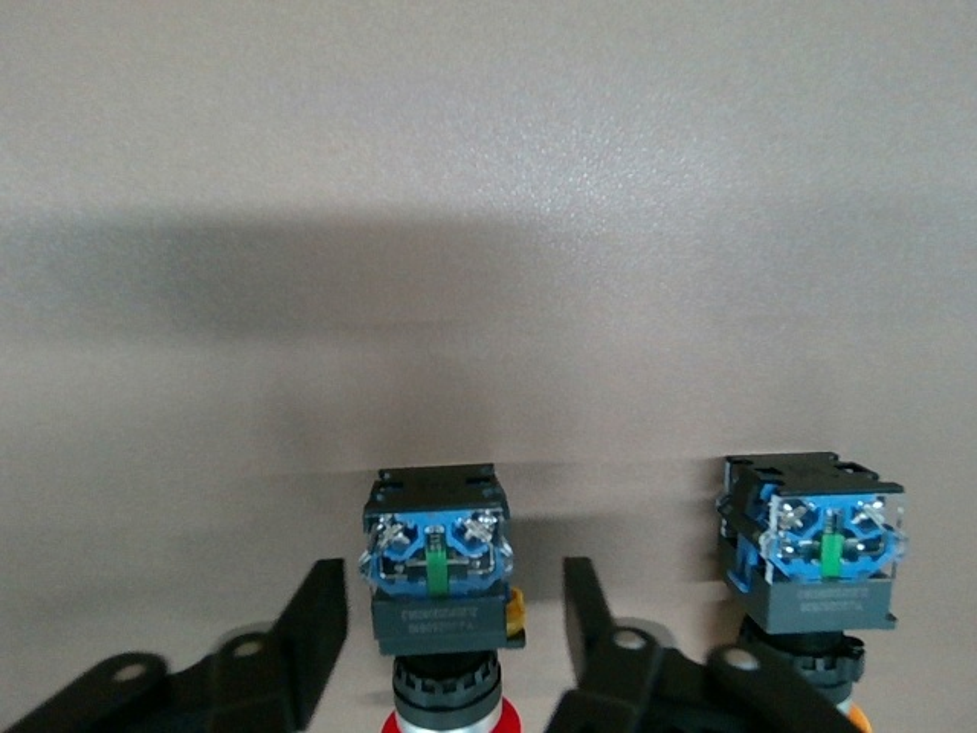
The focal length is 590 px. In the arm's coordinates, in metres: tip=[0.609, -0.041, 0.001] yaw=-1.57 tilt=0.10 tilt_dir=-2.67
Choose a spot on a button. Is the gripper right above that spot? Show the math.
Button: at (437, 574)
Where the gripper would land: (453, 583)
Gap right in the picture ~ -0.003 m
Gap up in the picture ~ 0.018 m
Picture right, in the arm's axes = (cos(yaw), sin(yaw)) = (cos(-1.57), sin(-1.57)) = (0.001, -1.000)
Picture up, in the arm's axes = (-sin(yaw), cos(yaw)) = (1.000, 0.001)
Move = gap right * picture right + gap up * picture up = -0.003 * (0.001, -1.000) + 0.018 * (1.000, 0.001) = (0.018, 0.003) m
Target = tip + move = (0.609, -0.041) + (0.018, 0.003) = (0.627, -0.038) m
Distance to move = sqrt(0.018**2 + 0.003**2) = 0.018 m
Lined up (within 0.02 m)? 0.018 < 0.02, so yes
